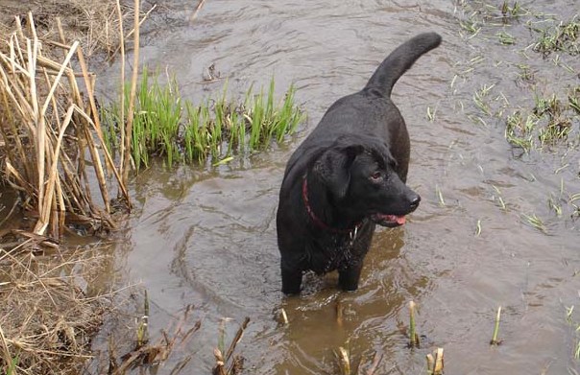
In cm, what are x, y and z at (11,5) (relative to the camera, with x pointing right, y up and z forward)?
(-295, 193, 796)

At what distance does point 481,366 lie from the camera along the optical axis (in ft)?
13.4

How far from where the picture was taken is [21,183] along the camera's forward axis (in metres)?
4.94

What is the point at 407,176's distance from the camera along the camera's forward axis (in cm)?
591

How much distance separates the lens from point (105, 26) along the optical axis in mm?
7543

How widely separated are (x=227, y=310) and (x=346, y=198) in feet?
3.70

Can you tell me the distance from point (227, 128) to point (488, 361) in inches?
120

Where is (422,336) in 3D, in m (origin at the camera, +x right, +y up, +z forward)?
(0.77, -0.86, 4.35)

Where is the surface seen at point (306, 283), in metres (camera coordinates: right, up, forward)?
(0.11, -0.61, 4.80)

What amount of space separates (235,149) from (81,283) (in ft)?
6.36

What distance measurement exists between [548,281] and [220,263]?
6.91 ft

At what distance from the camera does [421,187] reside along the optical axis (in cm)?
580

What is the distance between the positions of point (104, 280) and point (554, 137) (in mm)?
3758

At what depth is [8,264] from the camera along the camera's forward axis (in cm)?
465

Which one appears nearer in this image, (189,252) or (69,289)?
(69,289)

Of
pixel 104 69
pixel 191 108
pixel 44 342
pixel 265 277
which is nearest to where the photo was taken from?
pixel 44 342

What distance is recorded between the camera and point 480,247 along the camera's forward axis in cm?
512

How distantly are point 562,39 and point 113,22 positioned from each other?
4.58 m

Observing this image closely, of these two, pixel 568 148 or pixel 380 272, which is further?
pixel 568 148

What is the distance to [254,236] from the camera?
525 centimetres

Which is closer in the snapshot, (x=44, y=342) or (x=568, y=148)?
(x=44, y=342)

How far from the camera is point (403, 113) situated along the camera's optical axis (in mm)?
6707

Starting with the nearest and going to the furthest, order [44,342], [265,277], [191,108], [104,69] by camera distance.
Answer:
[44,342], [265,277], [191,108], [104,69]
